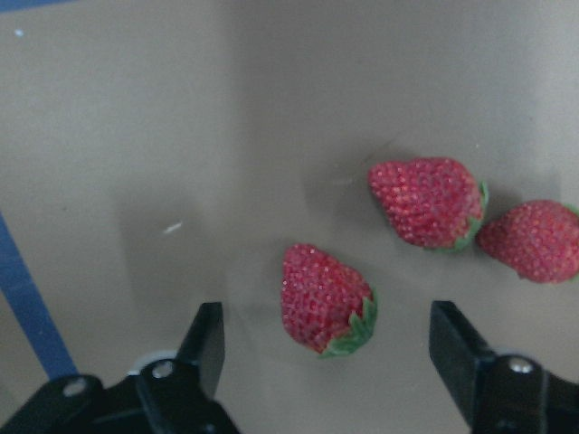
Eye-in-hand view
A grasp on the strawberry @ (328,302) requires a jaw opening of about 31 mm.
